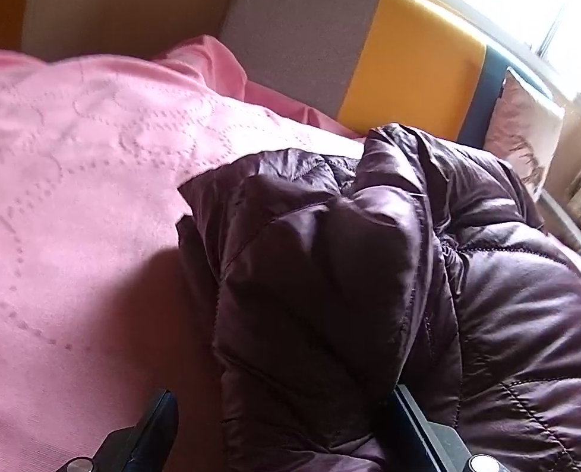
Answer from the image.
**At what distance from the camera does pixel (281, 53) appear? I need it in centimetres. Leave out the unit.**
91.9

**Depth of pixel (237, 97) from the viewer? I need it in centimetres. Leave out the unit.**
89.7

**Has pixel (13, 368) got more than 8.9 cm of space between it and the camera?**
Yes.

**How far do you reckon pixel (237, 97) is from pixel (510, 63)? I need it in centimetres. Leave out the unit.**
91.7

